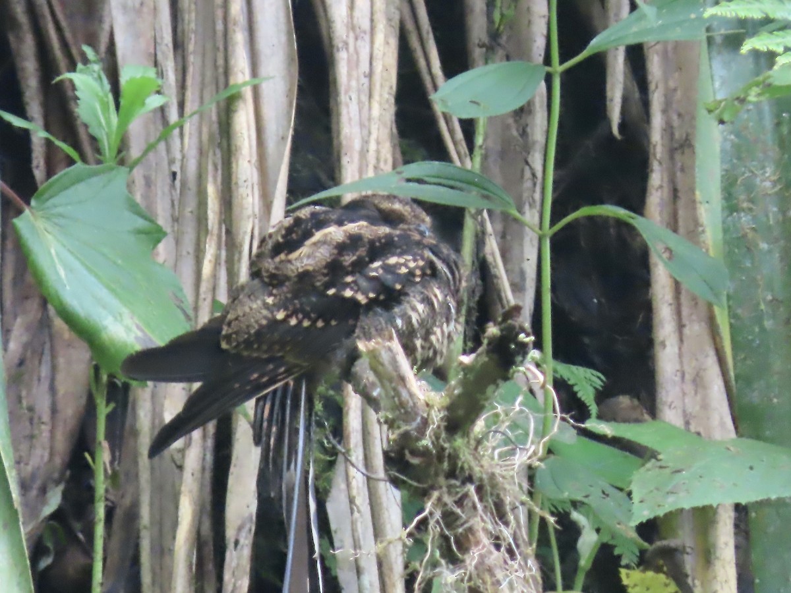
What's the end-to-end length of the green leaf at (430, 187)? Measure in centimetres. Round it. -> I make the green leaf at (430, 187) about 10 centimetres.
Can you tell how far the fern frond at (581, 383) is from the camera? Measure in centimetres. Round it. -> I'd estimate 72 centimetres.
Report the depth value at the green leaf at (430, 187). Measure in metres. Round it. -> Close to 0.62 metres.
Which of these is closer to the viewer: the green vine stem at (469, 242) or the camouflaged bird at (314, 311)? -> Should be the camouflaged bird.
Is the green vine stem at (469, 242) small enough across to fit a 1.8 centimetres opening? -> yes
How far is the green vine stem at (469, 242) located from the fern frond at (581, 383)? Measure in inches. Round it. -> Approximately 5 inches.
